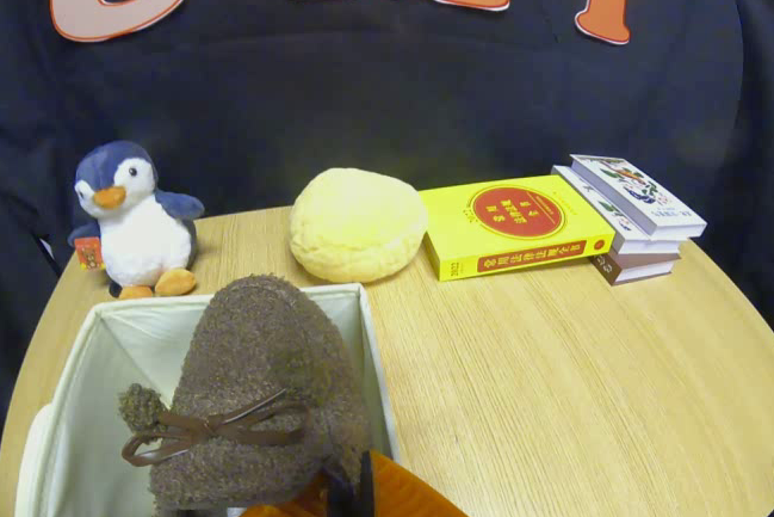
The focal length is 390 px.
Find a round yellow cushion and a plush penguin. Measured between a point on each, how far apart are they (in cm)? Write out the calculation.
Round yellow cushion: at (358, 223), depth ~ 41.7 cm
Plush penguin: at (134, 223), depth ~ 40.8 cm
Gap across the image ~ 26.7 cm
Depth gap = 41.7 - 40.8 = 0.9 cm
Straight-line distance = sqrt(gap across the image**2 + depth gap**2) = sqrt(26.7**2 + 0.9**2) = 26.7 cm
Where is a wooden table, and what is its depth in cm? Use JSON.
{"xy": [533, 389], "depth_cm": 36.8}
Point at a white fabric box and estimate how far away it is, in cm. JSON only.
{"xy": [79, 449], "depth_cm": 17.9}
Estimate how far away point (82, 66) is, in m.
0.436
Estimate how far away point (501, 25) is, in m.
0.480
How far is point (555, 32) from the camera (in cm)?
48.5
